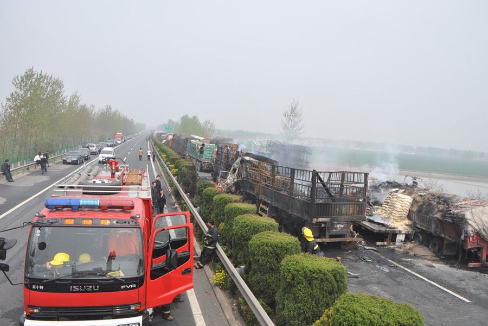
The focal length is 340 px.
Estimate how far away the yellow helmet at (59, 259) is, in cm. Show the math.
Opposite edges: (51, 266), (68, 254)
True size ≈ 29.5 cm
Apparent size = √((68 - 51)² + (266 - 254)²) = 21 px
Distance from the camera = focal length × true size / apparent size = 340 × 29.5 / 21 = 477.6 cm
